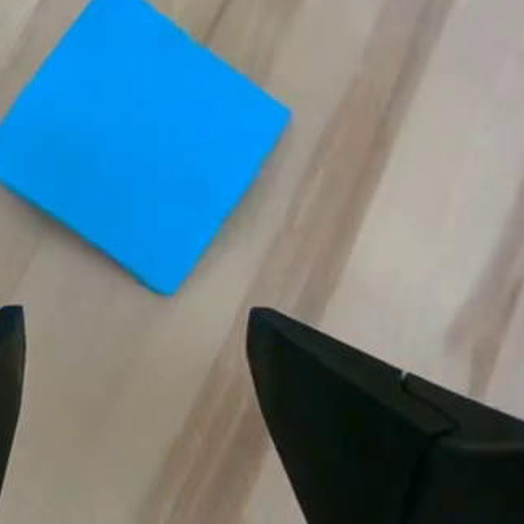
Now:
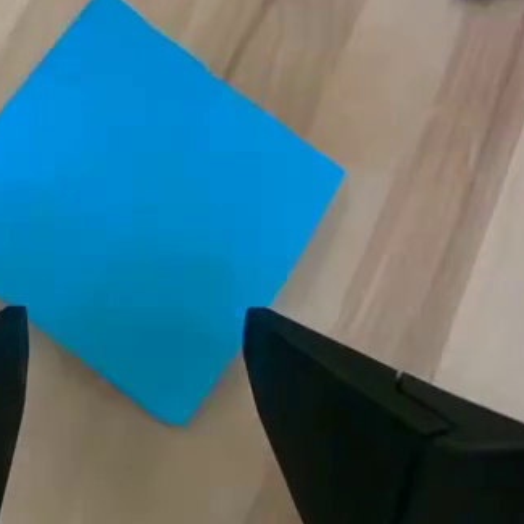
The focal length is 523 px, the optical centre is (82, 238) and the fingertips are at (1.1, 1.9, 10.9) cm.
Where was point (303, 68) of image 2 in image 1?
[264, 36]
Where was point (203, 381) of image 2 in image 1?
[185, 261]
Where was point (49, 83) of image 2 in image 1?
[75, 50]
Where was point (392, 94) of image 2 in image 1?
[329, 54]
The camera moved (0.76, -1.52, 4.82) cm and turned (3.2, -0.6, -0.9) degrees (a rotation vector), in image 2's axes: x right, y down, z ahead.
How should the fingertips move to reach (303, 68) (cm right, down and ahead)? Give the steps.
Same point in image 1: (264, 36)
Lens distortion: small
With the camera's turn undone = (264, 36) rotated by (-3.2, 0.6, 0.9) degrees = (269, 71)
Disparity in x = 269 - 303 = -34 px
Pixels from centre = 269 - 82 = 187 px
Depth = (focal length * move right - pixels from centre * move ahead) / disparity = (523 * 0.76 - 187 * 4.82) / (-34) = (397.48 - 901.34) / (-34) = -503.86 / (-34) = 14.8 cm
Right of the camera = (x - centre x) * depth / focal length = (303 - 82) * 14.8 / 523 = 6.3 cm
Down from the camera = (y - centre y) * depth / focal length = (68 - 238) * 14.8 / 523 = -4.8 cm
Offset = (right, down, depth) - fingertips = (6.3, -4.8, 14.8) - (1.1, 1.9, 10.9) = (5.2, -6.7, 3.9) cm
Between the fingers? no
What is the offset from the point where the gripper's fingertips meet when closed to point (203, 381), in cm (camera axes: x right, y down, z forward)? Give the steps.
Same point in image 1: (185, 261)
Lens distortion: small
With the camera's turn undone = (185, 261) rotated by (-3.2, 0.6, 0.9) degrees = (191, 292)
Disparity in y = 292 - 381 = -89 px
Pixels from centre = 292 - 238 = 54 px
Depth = (focal length * move down - pixels from centre * move ahead) / disparity = (523 * (-1.52) - 54 * 4.82) / (-89) = (-794.96 - 260.28) / (-89) = -1055.24 / (-89) = 11.9 cm
Right of the camera = (x - centre x) * depth / focal length = (203 - 82) * 11.9 / 523 = 2.8 cm
Down from the camera = (y - centre y) * depth / focal length = (381 - 238) * 11.9 / 523 = 3.3 cm
Offset = (right, down, depth) - fingertips = (2.8, 3.3, 11.9) - (1.1, 1.9, 10.9) = (1.7, 1.4, 1.0) cm
Between the fingers? maybe
